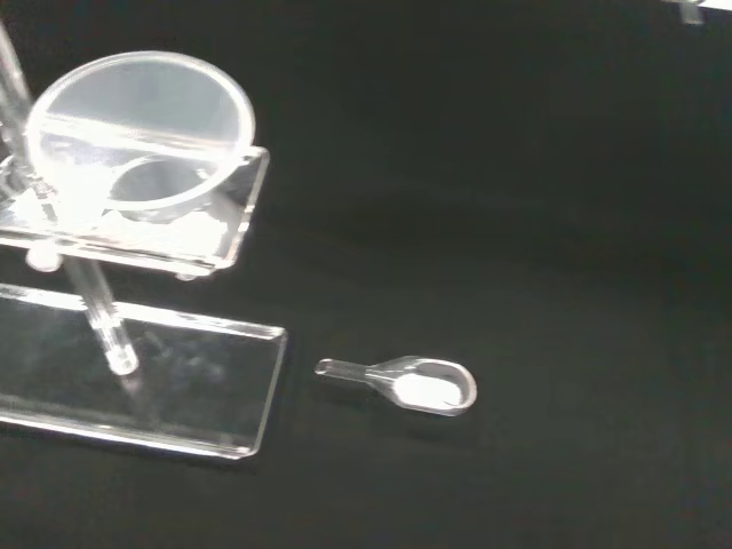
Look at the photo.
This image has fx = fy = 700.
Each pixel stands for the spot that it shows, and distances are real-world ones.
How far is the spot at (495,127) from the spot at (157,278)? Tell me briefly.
Just about 337 mm.
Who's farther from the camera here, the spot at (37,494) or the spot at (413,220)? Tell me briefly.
That's the spot at (413,220).
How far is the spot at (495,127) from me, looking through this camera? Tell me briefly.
It's about 655 mm away.
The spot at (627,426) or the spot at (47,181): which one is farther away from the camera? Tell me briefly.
I'd go with the spot at (627,426).
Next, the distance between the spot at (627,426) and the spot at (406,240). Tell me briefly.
Best guess: 213 mm.
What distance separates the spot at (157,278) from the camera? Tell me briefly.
524 mm.
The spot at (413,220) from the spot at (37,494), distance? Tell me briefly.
Looks like 333 mm.
